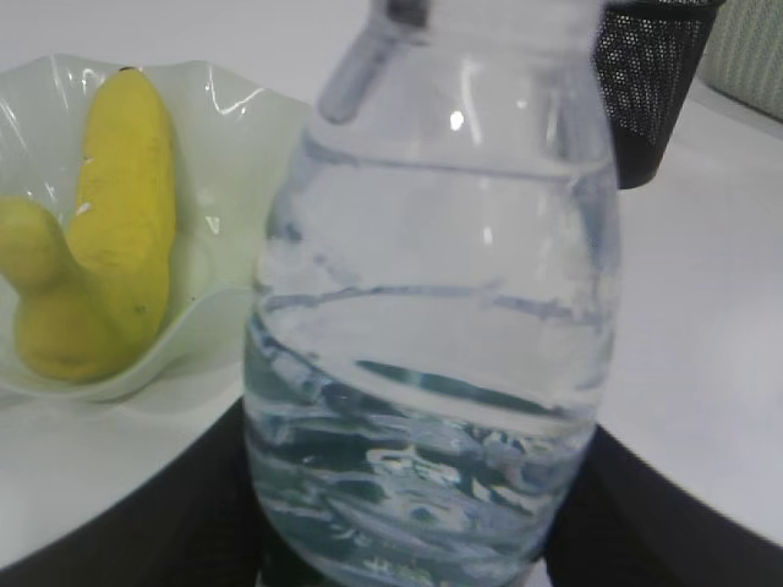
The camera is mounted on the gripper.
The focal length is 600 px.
* **end effector lateral offset to the pale green plate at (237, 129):** Left by 80 mm
* **the pale green plate along-axis offset from the fingertips:** 205 mm
* **gripper-frame vertical shift to the pale green plate:** Up by 36 mm
